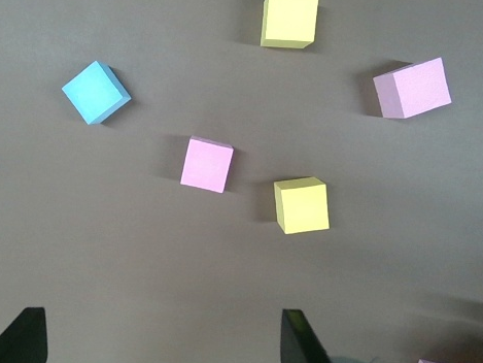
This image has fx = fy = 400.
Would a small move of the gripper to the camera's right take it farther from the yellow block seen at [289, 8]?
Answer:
no
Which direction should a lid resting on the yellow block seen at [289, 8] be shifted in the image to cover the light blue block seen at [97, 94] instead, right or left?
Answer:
left
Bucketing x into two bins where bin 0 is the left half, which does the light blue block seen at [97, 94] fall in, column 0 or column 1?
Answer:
column 0
